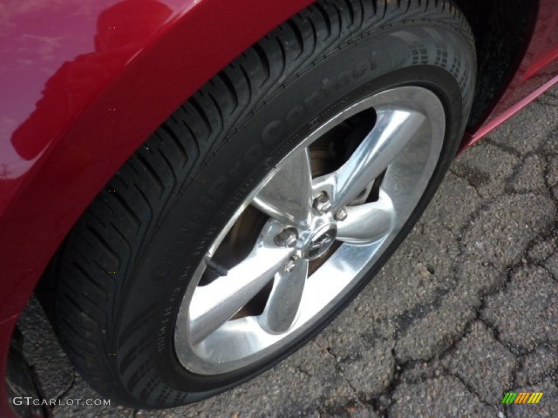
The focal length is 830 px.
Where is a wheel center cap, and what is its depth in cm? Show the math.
Position in the image: (319, 241)
Endpoints: (304, 257), (334, 225)
Apparent size = √((334 − 304)² + (257 − 225)²) = 44 px
Physical size ≈ 6.1 cm
Depth = focal length × physical size / apparent size = 830 × 6.1 / 44 = 115.1 cm
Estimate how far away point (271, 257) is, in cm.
109.3
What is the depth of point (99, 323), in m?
0.915
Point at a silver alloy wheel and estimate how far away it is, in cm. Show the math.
Position in the image: (313, 235)
Endpoints: (188, 369), (438, 99)
Apparent size = √((438 − 188)² + (369 − 99)²) = 368 px
Physical size ≈ 48.7 cm
Depth = focal length × physical size / apparent size = 830 × 48.7 / 368 = 109.8 cm
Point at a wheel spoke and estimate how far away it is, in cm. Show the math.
Position in the image: (236, 286)
Endpoints: (190, 332), (276, 246)
Apparent size = √((276 − 190)² + (332 − 246)²) = 122 px
Physical size ≈ 15.6 cm
Depth = focal length × physical size / apparent size = 830 × 15.6 / 122 = 106.1 cm
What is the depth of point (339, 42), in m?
0.893
